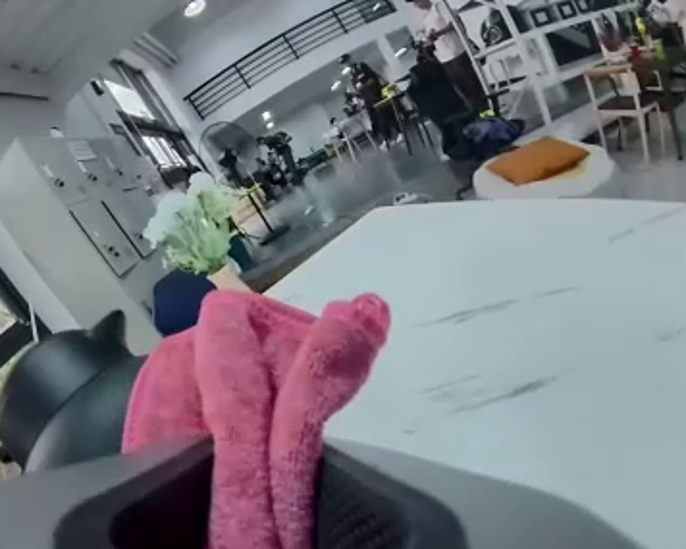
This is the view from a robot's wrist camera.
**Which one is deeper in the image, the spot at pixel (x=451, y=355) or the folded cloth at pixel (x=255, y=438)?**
spot at pixel (x=451, y=355)

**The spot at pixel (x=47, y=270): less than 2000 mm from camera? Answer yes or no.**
yes

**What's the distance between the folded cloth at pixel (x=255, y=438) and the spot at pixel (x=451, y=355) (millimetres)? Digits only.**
254

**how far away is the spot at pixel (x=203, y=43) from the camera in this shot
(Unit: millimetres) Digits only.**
3325

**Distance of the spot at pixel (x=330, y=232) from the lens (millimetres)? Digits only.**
2589

